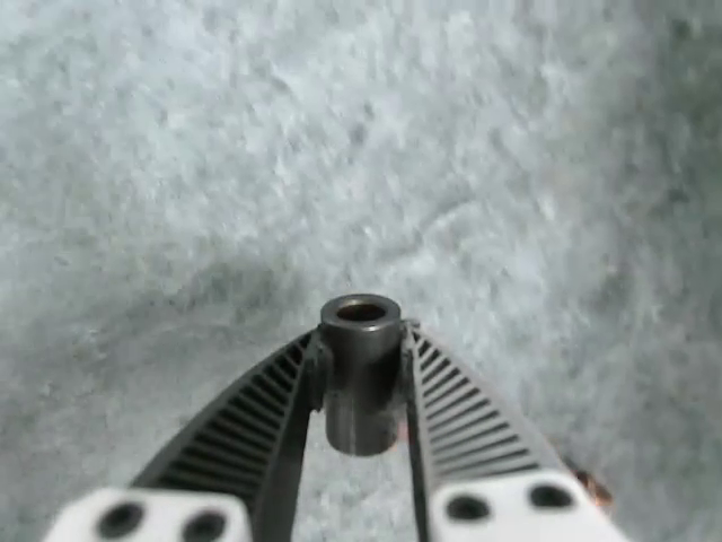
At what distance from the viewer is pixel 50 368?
207 mm

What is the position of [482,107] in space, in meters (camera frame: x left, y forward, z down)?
(-0.041, 0.174, -0.056)

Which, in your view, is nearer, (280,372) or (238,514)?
(238,514)

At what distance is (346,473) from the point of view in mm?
186

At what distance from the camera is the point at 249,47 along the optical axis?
0.617 ft

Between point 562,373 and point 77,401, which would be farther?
point 77,401

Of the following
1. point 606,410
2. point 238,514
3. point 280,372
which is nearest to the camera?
point 238,514

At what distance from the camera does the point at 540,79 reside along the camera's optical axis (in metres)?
0.17

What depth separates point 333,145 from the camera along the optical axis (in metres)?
0.18

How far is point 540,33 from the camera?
0.558 ft

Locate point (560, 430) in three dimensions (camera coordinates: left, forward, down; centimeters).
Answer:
(-6.7, 17.3, 5.4)

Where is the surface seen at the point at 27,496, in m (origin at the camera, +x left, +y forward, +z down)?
(0.139, 0.211, 0.093)

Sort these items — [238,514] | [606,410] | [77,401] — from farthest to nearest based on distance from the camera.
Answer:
[77,401] > [606,410] > [238,514]

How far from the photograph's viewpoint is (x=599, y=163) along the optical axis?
0.17 metres

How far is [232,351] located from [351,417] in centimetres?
7.9

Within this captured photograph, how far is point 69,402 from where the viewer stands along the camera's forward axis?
8.09 inches

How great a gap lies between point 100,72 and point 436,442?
7.55 inches

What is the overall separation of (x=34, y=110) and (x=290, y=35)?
4.33 inches

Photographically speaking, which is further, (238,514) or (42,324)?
(42,324)

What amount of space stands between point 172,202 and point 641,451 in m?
0.19

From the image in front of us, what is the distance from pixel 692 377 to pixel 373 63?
0.490 ft

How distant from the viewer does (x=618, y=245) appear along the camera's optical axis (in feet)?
0.55

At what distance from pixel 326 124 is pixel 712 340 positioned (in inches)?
5.80
